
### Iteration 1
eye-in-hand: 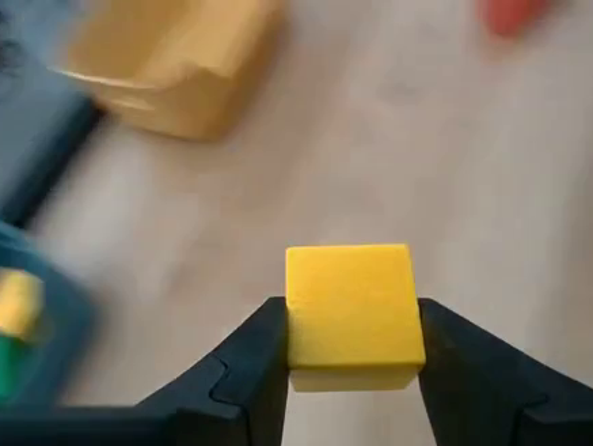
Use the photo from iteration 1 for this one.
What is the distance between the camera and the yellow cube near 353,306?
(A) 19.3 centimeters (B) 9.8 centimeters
(B)

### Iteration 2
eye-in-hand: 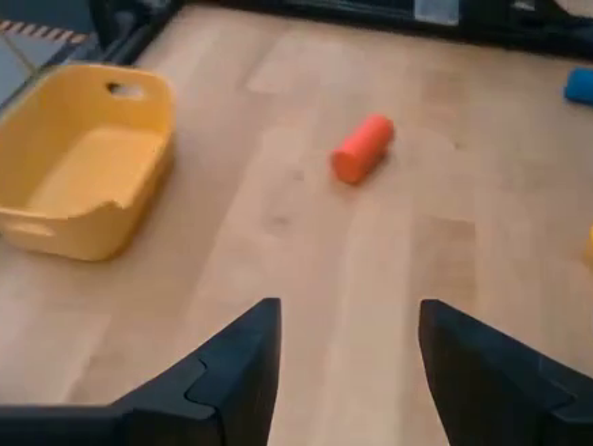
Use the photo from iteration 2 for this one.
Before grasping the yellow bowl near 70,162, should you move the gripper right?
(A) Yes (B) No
(B)
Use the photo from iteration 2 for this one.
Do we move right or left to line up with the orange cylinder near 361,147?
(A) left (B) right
(B)
